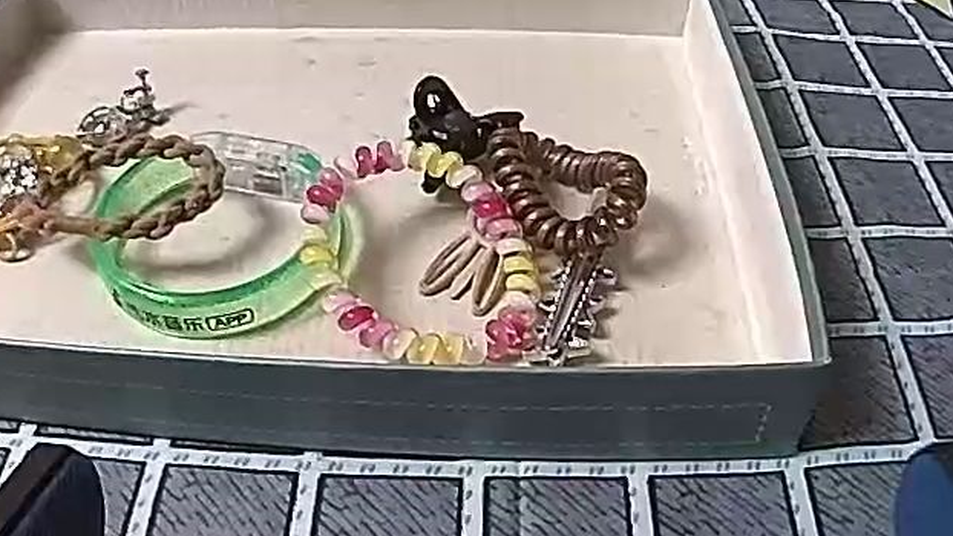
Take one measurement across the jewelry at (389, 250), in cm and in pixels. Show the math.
True span ~ 6.3 cm
Edges: (302, 248), (532, 255)
Apparent span = sqrt((532 - 302)**2 + (255 - 248)**2) = 230 px
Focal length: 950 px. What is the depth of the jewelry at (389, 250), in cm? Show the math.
Distance = focal length * true span / apparent span = 950 * 6.3 / 230 = 26.0 cm
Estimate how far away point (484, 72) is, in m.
0.355
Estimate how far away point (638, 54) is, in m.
0.369
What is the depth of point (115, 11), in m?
0.378
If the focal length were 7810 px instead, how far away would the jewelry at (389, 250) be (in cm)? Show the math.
Distance = focal length * true span / apparent span = 7810 * 6.3 / 230 = 213.9 cm
